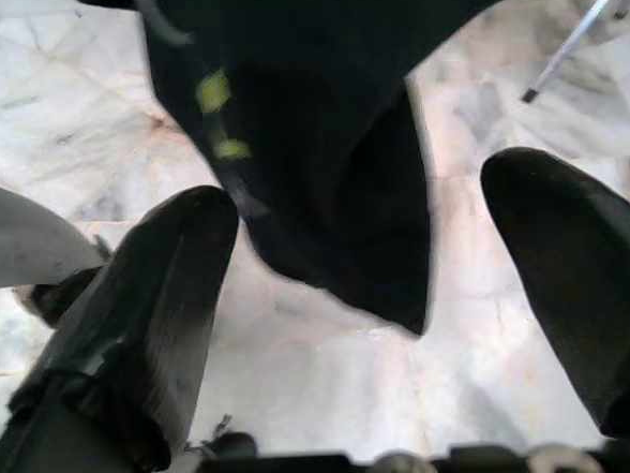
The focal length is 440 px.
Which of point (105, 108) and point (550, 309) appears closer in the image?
point (550, 309)

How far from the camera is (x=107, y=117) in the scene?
0.855 meters

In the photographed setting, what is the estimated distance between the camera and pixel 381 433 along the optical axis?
0.689m

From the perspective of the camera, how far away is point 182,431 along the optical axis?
0.071 metres

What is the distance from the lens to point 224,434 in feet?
2.131

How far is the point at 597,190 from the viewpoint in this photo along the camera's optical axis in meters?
0.076

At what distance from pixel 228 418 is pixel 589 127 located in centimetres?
93.1

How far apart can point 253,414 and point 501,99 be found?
2.707 feet

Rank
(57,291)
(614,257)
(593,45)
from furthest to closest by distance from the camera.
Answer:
1. (593,45)
2. (57,291)
3. (614,257)

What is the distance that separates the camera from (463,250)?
0.820 m

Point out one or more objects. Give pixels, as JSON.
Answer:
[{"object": "shirt", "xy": [300, 114]}]

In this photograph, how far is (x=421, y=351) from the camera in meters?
0.748

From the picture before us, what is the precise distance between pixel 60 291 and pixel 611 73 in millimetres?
1161

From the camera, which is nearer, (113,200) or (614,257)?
(614,257)

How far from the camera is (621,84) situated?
963 mm

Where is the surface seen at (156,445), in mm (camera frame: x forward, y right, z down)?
(66, -24, 32)

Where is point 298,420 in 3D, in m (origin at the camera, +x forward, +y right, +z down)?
(0.687, -0.026, 0.290)

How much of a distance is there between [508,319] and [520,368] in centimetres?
8.4
